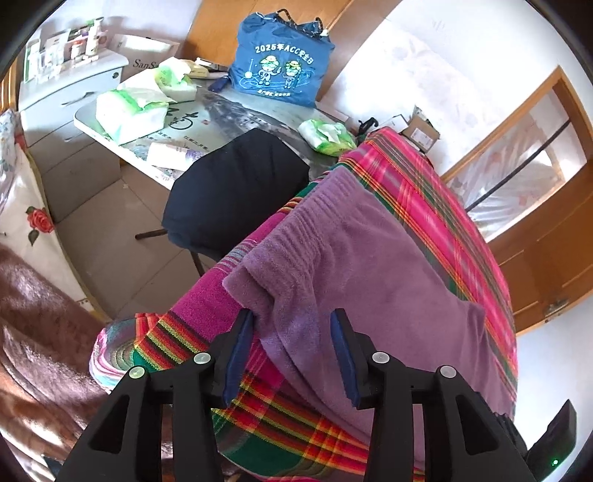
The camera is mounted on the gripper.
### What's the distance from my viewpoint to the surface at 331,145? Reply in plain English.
The surface at 331,145 is at a depth of 0.479m.

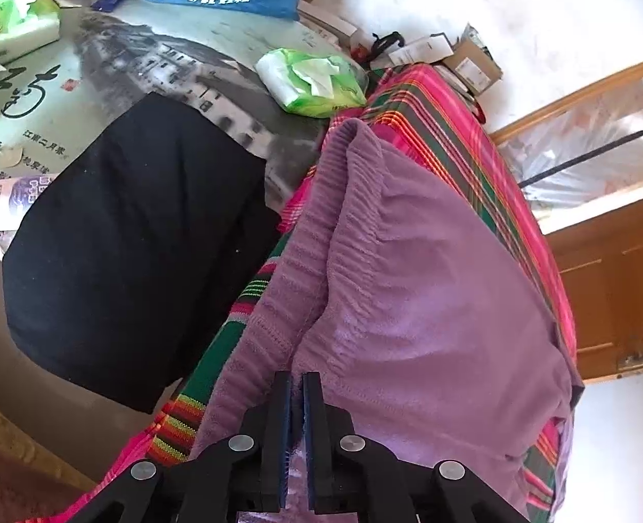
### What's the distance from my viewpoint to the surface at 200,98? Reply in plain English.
The surface at 200,98 is at a depth of 0.292m.

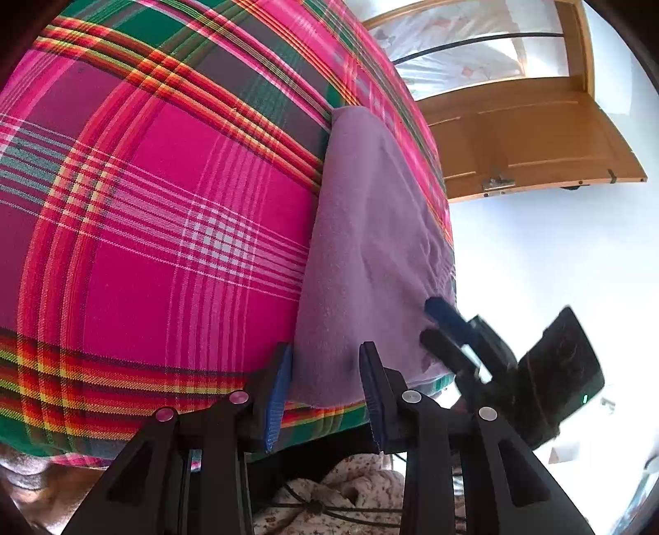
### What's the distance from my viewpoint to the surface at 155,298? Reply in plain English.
The surface at 155,298 is at a depth of 0.074m.

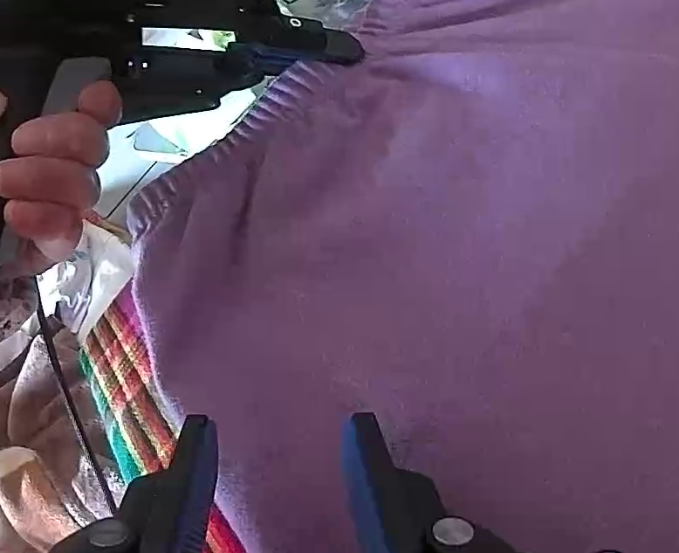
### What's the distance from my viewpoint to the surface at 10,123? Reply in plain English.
The surface at 10,123 is at a depth of 0.150m.

